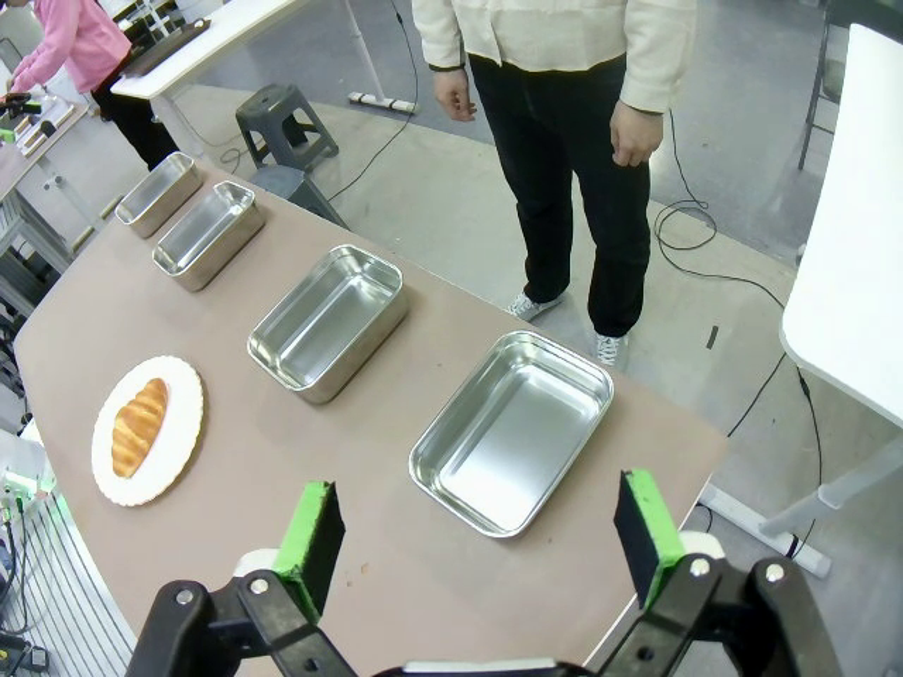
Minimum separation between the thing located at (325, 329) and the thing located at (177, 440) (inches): 3.9
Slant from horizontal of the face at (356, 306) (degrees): 1
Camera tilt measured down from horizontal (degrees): 56
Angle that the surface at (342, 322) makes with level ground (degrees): 0
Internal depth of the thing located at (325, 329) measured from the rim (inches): 2.1
